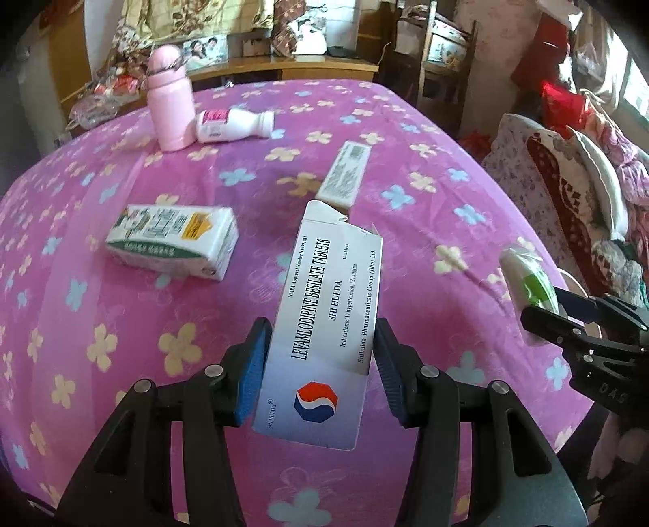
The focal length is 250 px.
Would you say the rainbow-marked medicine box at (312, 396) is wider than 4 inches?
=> no
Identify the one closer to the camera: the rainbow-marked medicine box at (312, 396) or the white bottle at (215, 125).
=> the rainbow-marked medicine box
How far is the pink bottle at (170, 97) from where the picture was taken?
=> 9.2 inches
